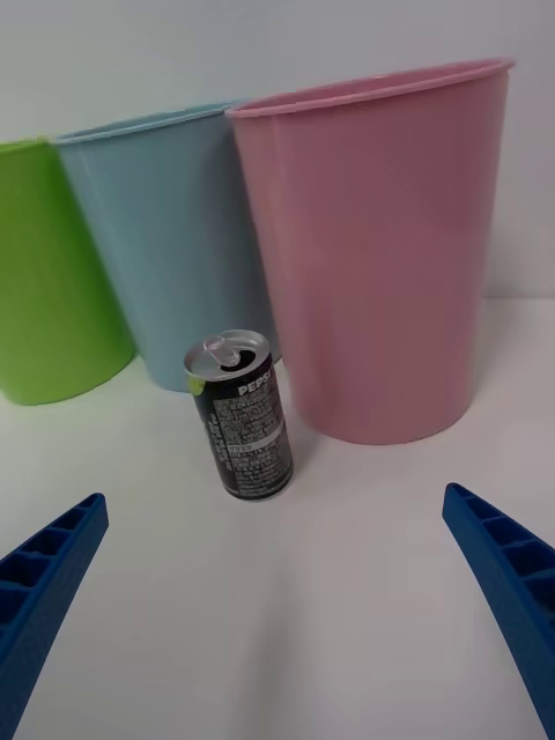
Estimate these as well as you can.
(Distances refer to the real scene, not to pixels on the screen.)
Straight-line distance, the spot at pixel (346, 279) to the spot at pixel (143, 613)?
=> 22.1 cm.
At what distance from the camera does the spot at pixel (16, 422) appear?
=> 43.9 cm.
Is the spot at pixel (346, 279) further away from the camera than the spot at pixel (199, 121)? Yes or no?
=> No.
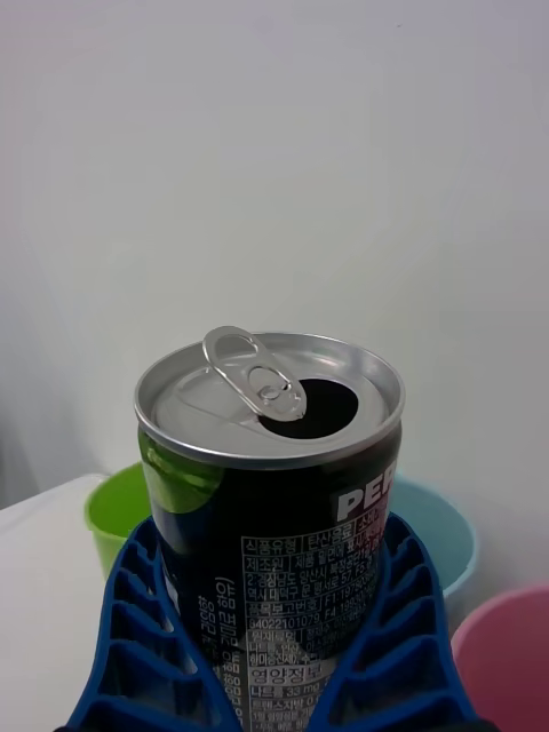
Straight-line distance, the spot at pixel (273, 76) to the spot at pixel (468, 450)?
=> 36.1 cm.
At what distance from the camera does the spot at pixel (47, 120) appear?
=> 65.5 cm.
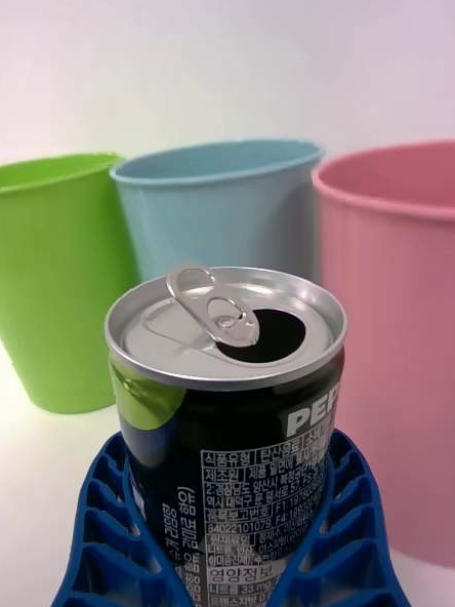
Straight-line distance, the spot at pixel (110, 143) to the spot at pixel (135, 255)?
=> 23.0 cm.
At what distance from the camera does the spot at pixel (46, 576) appear?
=> 26.8 cm.
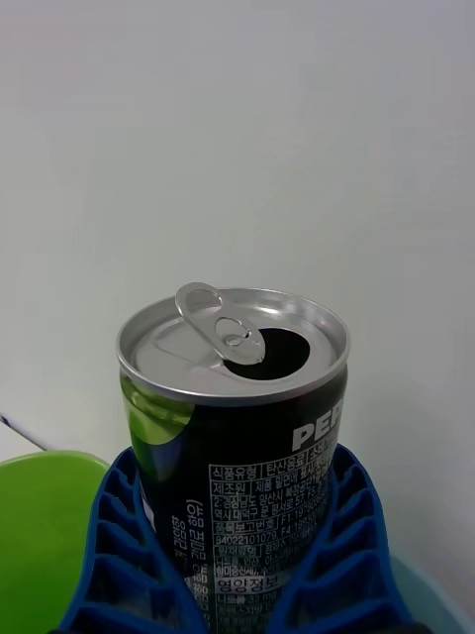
Straight-line distance, the spot at pixel (223, 90) to the spot at pixel (27, 108)?
=> 16.9 cm.
At what distance from the camera does the spot at pixel (289, 86) appear?
=> 18.0 cm.
